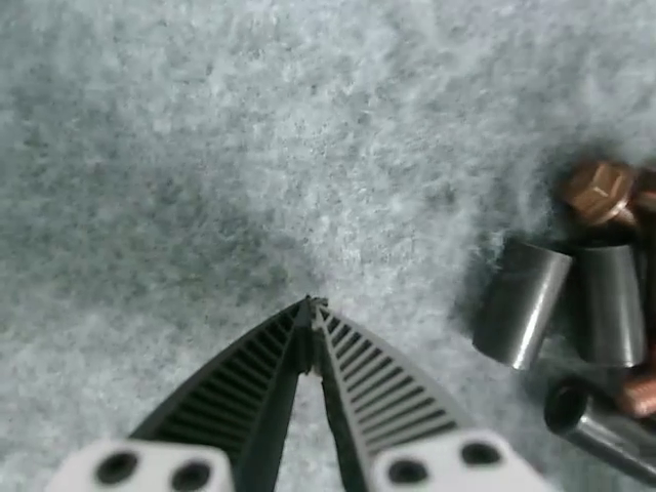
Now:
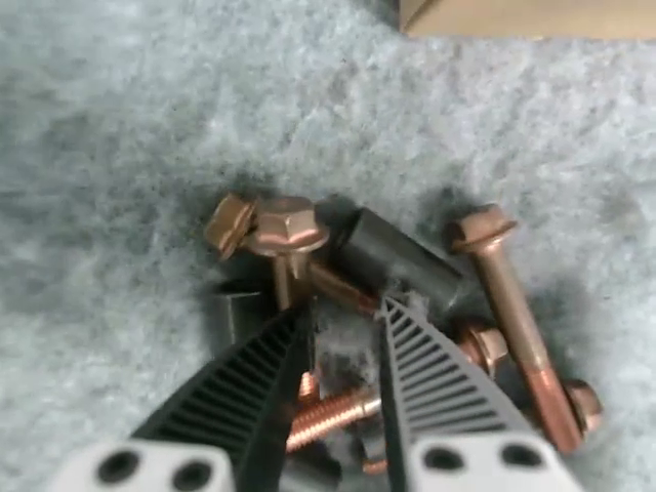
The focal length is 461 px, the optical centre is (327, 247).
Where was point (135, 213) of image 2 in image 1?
[492, 171]
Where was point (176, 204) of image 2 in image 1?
[531, 163]
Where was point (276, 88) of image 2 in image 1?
[637, 53]
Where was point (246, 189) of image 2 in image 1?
[598, 150]
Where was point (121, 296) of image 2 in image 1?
[469, 251]
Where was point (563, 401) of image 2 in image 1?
out of view
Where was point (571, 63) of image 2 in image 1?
out of view
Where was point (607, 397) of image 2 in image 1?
out of view
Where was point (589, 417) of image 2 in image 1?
out of view
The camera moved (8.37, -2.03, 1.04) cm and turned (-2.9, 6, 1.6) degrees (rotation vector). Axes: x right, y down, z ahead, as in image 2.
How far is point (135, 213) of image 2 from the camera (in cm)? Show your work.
Same point in image 1: (492, 171)
Lens distortion: small
Corrected for the turn = (492, 171) rotated by (2.9, -6, -1.6) degrees = (438, 146)
Disparity in x = 438 - 135 = 303 px
Pixels from centre = 438 - 327 = 111 px
Depth = (focal length · move right - pixels from centre · move ahead) / disparity = (461 · 8.37 - 111 · 1.04) / 303 = (3858.57 - 115.44) / 303 = 3743.13 / 303 = 12.4 cm
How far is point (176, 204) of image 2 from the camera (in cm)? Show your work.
Same point in image 1: (531, 163)
Lens distortion: small
Corrected for the turn = (531, 163) rotated by (2.9, -6, -1.6) degrees = (475, 138)
Disparity in x = 475 - 176 = 299 px
Pixels from centre = 475 - 327 = 148 px
Depth = (focal length · move right - pixels from centre · move ahead) / disparity = (461 · 8.37 - 148 · 1.04) / 299 = (3858.57 - 153.92) / 299 = 3704.65 / 299 = 12.4 cm
